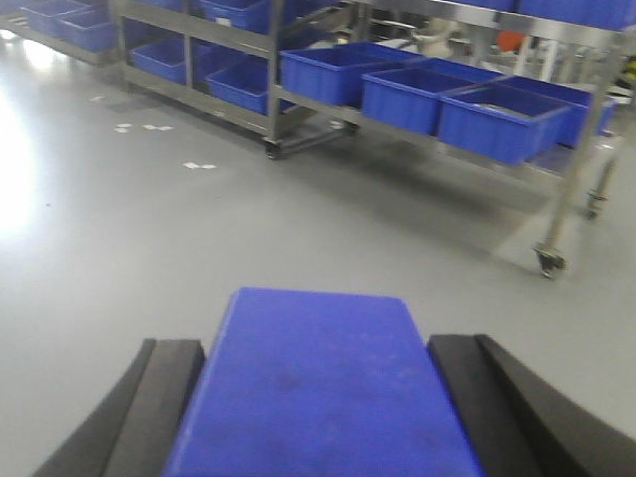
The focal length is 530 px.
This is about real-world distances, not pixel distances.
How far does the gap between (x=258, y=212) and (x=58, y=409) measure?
3.719ft

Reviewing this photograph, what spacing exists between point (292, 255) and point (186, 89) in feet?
5.325

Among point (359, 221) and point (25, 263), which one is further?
point (359, 221)

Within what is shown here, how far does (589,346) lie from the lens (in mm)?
1642

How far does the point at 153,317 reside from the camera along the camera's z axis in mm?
1607

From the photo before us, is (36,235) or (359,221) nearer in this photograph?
(36,235)

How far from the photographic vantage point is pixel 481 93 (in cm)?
213.2

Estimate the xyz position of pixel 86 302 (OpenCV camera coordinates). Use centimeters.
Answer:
(-71.0, 19.5, 164.5)

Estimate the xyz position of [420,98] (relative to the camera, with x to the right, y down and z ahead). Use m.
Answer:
(0.385, -0.528, 1.999)

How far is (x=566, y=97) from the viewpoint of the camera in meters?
2.123

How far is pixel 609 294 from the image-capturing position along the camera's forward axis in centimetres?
188.7

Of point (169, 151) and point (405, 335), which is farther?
point (169, 151)

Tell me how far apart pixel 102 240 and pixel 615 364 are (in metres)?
1.729

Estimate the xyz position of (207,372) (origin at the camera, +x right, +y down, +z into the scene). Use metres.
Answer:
(-0.020, 0.024, 0.098)

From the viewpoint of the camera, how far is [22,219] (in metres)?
2.020

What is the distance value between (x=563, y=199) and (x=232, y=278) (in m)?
1.158

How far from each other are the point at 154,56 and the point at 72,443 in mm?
3604

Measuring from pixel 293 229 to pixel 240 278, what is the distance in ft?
1.292

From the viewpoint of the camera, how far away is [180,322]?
159.9 cm

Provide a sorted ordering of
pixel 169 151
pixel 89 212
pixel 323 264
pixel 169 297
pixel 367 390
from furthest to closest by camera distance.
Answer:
pixel 169 151, pixel 89 212, pixel 323 264, pixel 169 297, pixel 367 390

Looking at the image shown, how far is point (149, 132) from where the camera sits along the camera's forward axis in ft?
9.529

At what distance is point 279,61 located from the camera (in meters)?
2.516

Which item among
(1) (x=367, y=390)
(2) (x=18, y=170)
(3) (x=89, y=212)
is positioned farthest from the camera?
(2) (x=18, y=170)
